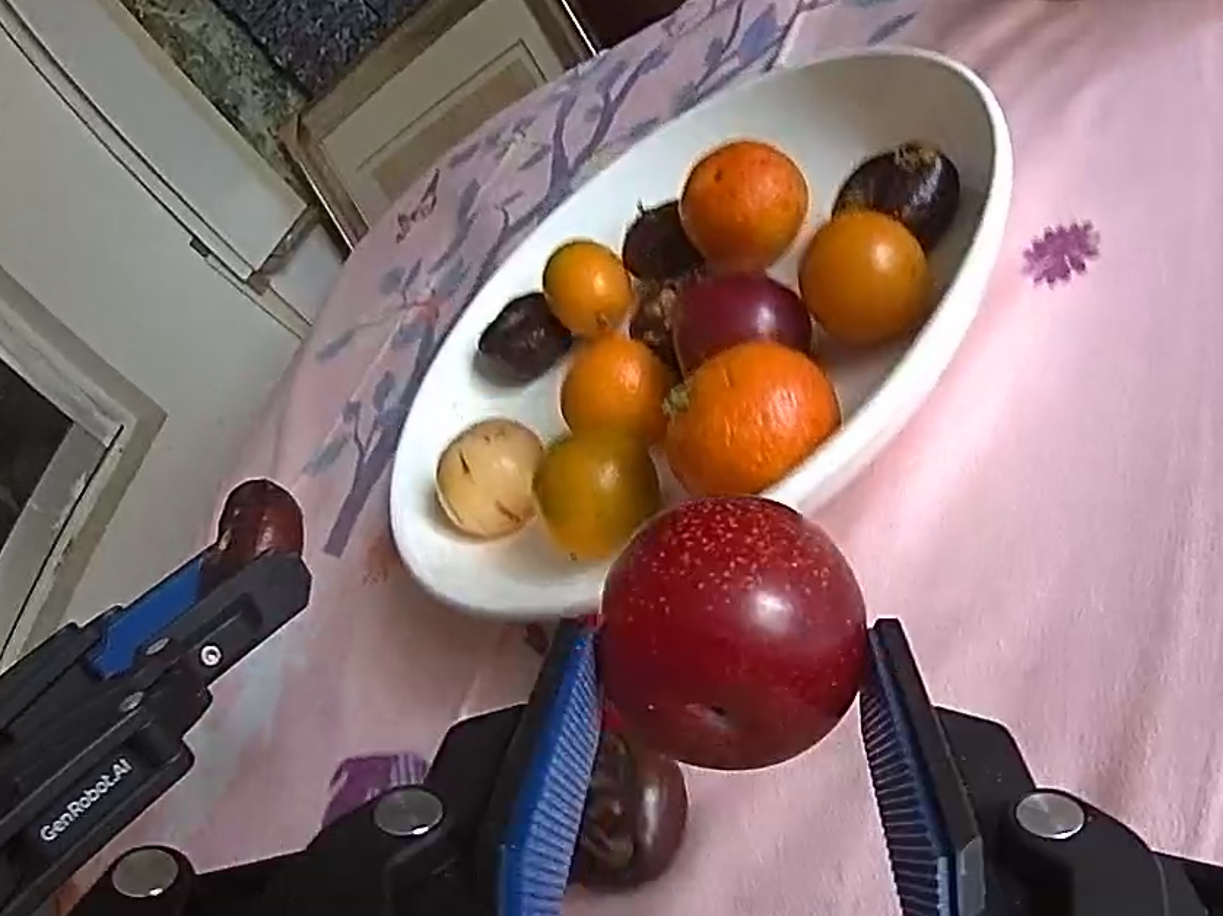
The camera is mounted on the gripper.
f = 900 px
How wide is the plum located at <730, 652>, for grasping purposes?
Close to 3.5 centimetres.

